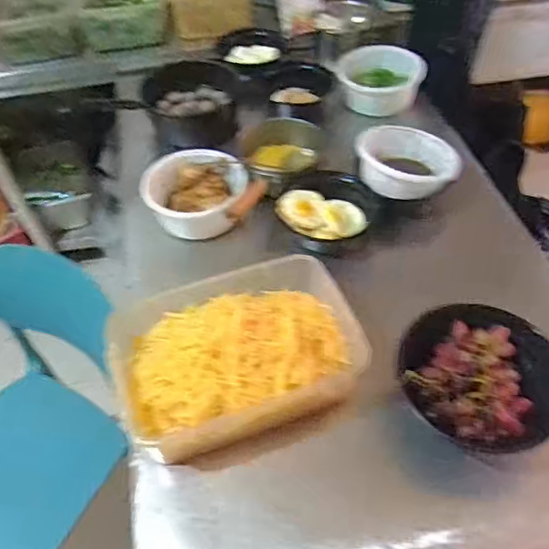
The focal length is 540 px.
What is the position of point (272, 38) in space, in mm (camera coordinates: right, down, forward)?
(-4, -530, 1215)

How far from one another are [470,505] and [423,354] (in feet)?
0.62

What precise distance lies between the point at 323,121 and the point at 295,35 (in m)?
0.23

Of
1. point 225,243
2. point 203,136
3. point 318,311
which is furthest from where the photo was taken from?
point 203,136

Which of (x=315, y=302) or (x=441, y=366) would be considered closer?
(x=441, y=366)

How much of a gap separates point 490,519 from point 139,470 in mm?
430

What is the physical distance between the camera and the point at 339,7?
1203 millimetres

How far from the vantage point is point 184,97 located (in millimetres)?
1124

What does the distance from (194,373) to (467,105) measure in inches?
40.68

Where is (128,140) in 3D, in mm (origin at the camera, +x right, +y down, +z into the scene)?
(-290, -266, 1078)

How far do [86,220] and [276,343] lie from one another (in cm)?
120.0

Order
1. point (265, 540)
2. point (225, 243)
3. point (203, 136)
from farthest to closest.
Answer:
point (203, 136) > point (225, 243) > point (265, 540)

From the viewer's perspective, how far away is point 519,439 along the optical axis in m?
0.63

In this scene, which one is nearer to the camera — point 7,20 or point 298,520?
point 298,520

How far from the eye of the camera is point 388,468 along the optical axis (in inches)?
26.66

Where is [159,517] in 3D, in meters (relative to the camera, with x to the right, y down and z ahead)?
(-0.138, 0.292, 0.652)

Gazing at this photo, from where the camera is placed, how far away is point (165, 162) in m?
0.91

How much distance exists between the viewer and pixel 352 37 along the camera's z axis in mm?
1179

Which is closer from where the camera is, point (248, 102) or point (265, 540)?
point (265, 540)

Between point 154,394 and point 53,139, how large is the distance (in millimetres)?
1230

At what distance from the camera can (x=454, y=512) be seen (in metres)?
0.65

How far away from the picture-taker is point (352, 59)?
116.2cm

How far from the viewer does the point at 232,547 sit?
63.0cm
